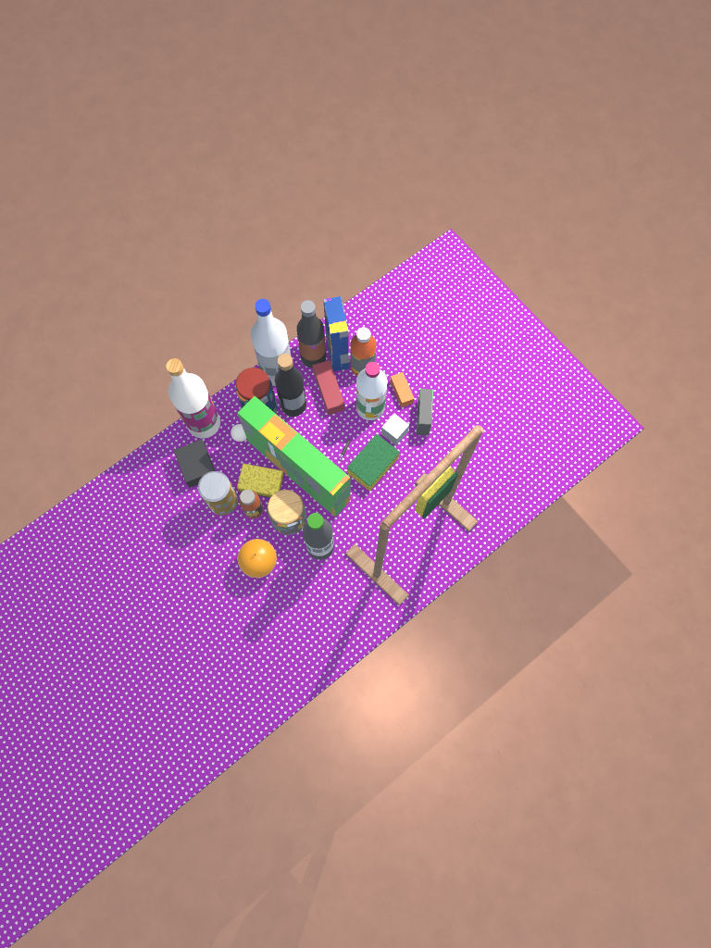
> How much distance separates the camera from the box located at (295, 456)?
approx. 1.53m
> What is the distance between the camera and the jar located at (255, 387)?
approx. 1.60m
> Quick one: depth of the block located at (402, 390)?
approx. 1.73m
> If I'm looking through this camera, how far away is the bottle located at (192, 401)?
approx. 1.54m
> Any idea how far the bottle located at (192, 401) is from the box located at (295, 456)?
approx. 0.24m
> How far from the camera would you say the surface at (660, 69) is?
approx. 2.87m
